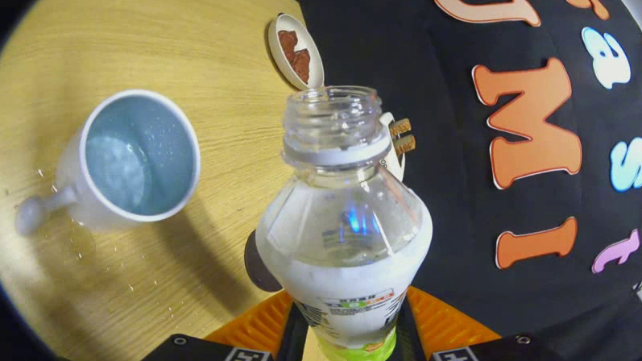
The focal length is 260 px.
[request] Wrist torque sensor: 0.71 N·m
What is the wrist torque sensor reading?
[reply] 0.71 N·m
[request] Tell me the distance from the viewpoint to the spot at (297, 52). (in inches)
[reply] Roughly 20.5in
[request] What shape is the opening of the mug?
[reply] The mug's opening is round.
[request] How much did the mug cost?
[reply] I can't tell the mug's price from a photo.
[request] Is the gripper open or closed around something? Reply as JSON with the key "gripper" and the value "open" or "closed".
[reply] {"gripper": "closed"}
